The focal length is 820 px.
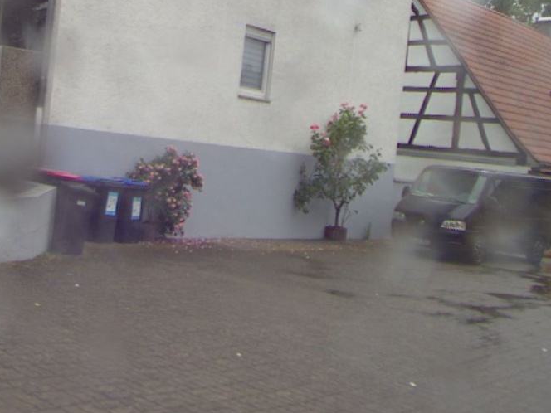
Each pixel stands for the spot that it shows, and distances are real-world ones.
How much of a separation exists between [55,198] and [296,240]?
894 cm

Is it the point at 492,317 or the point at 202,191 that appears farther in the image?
the point at 202,191

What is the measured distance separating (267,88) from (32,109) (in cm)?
622

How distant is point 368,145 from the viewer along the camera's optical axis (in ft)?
67.2

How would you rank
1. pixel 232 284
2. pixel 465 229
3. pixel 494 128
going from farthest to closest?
pixel 494 128 → pixel 465 229 → pixel 232 284

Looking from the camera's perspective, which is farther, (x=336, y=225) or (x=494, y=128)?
(x=494, y=128)

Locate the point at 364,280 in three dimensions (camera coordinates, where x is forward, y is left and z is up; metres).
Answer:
(14.04, -1.39, -1.15)

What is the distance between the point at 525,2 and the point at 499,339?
6069 cm

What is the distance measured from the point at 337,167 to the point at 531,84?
16034mm

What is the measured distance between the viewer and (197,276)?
11401mm

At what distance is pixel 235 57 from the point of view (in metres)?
16.6

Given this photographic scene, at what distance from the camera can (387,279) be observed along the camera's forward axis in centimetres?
1451

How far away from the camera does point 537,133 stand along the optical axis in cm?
2886

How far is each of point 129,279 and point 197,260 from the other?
3.74 meters

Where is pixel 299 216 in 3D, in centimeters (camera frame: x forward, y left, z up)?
(1938, -50, -22)

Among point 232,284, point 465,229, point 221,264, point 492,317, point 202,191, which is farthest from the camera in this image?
point 465,229

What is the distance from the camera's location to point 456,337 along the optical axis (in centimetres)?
991

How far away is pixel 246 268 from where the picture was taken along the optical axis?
13380 millimetres

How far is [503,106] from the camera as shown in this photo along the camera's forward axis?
28.1 metres

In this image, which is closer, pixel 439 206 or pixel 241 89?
pixel 241 89

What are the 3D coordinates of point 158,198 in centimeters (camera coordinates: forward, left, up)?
(1453, 208, 13)

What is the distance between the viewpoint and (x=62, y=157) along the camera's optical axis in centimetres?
1332

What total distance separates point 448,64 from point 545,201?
8.64 metres
